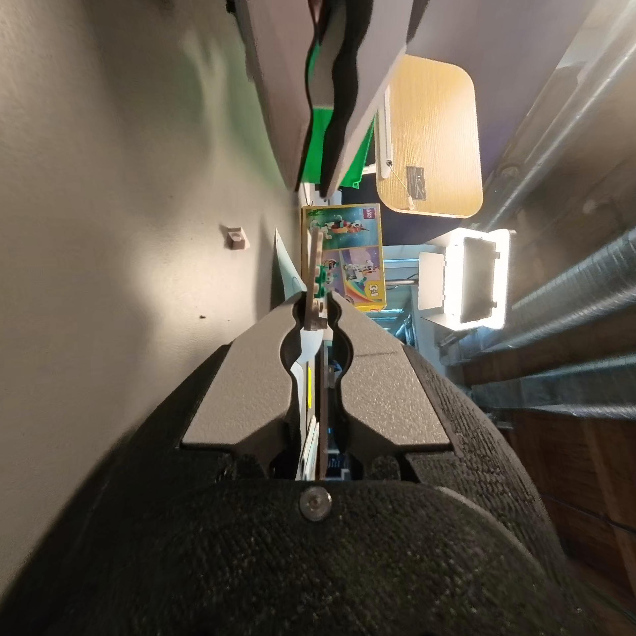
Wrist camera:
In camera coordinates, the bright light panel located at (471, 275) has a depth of 55 centimetres.
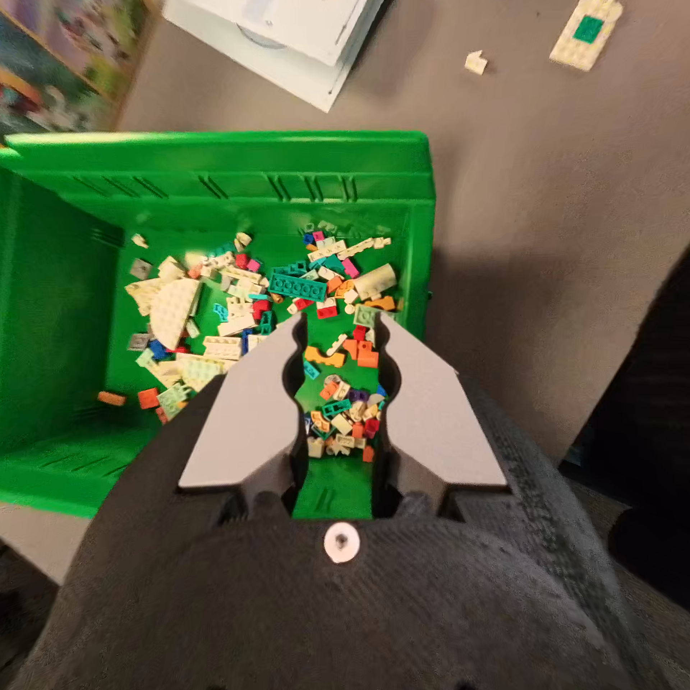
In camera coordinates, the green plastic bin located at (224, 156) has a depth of 17 centimetres.
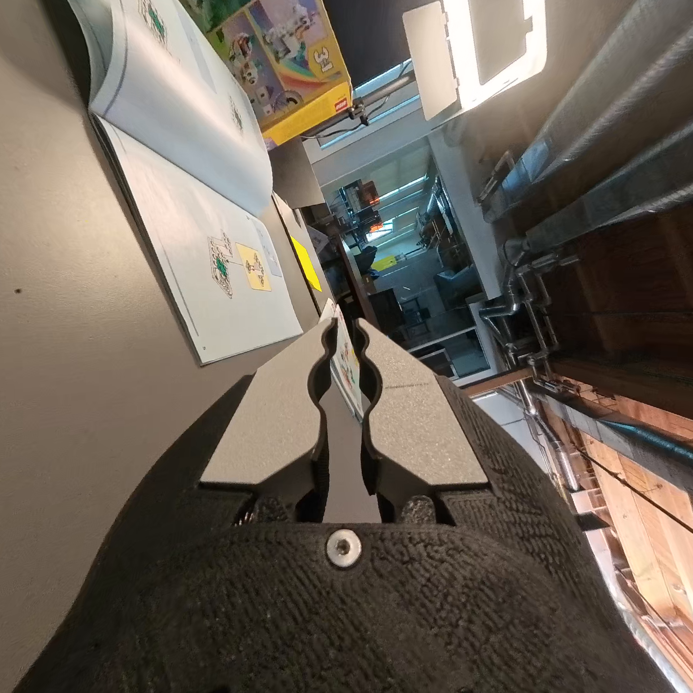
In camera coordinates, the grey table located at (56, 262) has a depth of 10 centimetres.
